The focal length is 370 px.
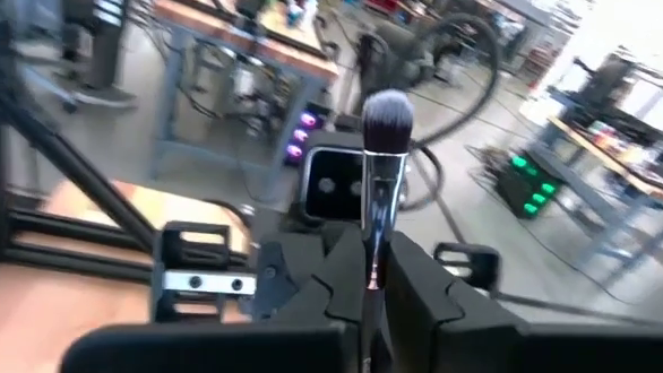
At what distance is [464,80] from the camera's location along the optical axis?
197.82 inches

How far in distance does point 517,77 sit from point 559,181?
7.274ft

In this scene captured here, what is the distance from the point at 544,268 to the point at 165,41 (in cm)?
282.9

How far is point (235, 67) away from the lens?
2453 mm

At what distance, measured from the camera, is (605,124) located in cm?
309.0

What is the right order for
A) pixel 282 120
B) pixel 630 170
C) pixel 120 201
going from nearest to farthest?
1. pixel 120 201
2. pixel 282 120
3. pixel 630 170

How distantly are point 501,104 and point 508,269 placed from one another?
3.21m

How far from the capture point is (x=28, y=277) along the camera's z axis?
444 mm

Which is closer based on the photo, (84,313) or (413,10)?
(84,313)

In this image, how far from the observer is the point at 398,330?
82 mm

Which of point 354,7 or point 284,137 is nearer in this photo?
point 284,137

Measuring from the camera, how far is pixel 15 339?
0.39 m

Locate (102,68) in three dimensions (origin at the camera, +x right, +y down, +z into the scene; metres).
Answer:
(-1.332, -0.688, 2.159)

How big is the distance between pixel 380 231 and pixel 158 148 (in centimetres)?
190.3

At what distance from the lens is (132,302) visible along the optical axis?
46.8 cm

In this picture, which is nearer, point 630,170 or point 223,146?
point 223,146

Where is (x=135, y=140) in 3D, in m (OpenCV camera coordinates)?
(-1.070, -0.250, 2.029)

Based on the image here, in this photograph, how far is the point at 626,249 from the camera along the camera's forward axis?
3098 mm

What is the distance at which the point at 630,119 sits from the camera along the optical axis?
9.782ft

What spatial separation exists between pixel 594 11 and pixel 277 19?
4.24 meters

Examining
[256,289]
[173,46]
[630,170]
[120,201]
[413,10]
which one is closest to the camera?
[256,289]

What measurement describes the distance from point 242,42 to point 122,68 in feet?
4.96

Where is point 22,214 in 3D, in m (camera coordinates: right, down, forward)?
(-0.399, 0.036, 0.482)
